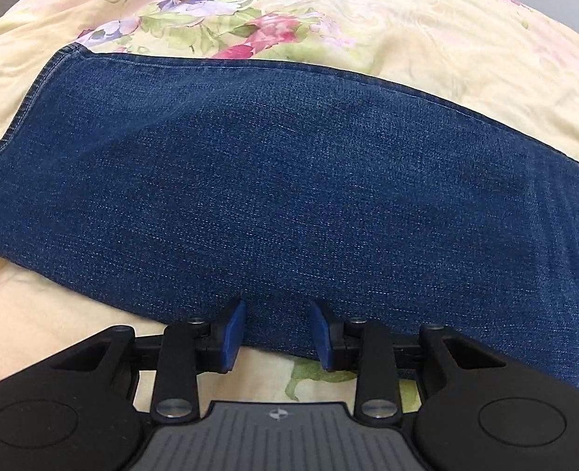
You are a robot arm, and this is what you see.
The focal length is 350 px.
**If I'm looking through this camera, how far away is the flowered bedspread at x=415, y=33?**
It's 0.288 m away.

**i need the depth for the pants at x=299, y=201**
Looks like 0.173 m.

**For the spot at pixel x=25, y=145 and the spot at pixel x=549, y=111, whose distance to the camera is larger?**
That would be the spot at pixel x=549, y=111.

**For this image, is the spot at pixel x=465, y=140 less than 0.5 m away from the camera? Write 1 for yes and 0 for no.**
1

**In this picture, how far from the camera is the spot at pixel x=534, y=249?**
The camera is 0.175 m from the spot at pixel x=534, y=249.

